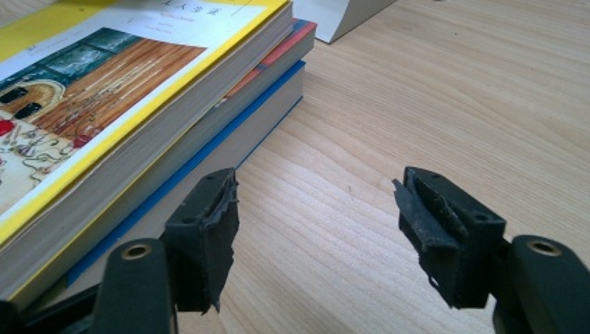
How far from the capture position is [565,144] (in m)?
0.201

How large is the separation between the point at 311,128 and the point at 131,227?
0.420 feet

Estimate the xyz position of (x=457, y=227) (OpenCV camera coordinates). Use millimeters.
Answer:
(39, 14, 72)

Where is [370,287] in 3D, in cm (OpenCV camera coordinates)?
(3.7, 5.9, 14.7)

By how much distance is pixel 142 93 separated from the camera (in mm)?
128

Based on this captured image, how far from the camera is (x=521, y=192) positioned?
0.179 metres

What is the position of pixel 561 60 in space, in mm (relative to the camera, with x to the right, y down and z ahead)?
(231, -92, 260)

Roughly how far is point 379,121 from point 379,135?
0.045ft

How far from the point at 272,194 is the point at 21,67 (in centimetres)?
14.3

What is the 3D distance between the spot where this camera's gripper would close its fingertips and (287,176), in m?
0.076

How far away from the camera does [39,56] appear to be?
15.8 centimetres

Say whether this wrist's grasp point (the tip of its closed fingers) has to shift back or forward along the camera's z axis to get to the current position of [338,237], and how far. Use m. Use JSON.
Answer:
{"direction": "forward", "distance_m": 0.050}

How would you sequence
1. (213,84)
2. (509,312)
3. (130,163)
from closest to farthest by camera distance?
(509,312) → (130,163) → (213,84)

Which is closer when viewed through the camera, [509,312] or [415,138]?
[509,312]

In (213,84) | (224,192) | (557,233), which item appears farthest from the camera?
(557,233)

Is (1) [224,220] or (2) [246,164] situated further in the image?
(2) [246,164]

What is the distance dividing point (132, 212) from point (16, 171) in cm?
4.2

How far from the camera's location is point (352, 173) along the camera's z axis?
0.619 ft

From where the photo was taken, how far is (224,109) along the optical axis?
0.512 ft

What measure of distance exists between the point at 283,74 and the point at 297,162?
0.057 metres

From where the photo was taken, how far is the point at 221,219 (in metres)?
0.080

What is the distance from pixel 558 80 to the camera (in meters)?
0.243

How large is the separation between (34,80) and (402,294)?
8.05 inches

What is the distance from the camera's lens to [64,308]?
0.060m

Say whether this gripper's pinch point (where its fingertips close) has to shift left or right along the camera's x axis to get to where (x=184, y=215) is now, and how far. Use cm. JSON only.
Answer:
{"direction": "left", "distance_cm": 3.5}

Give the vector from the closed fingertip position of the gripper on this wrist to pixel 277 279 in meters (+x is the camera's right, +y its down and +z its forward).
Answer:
(-0.017, 0.049, 0.037)

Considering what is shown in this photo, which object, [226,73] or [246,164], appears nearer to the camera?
[226,73]
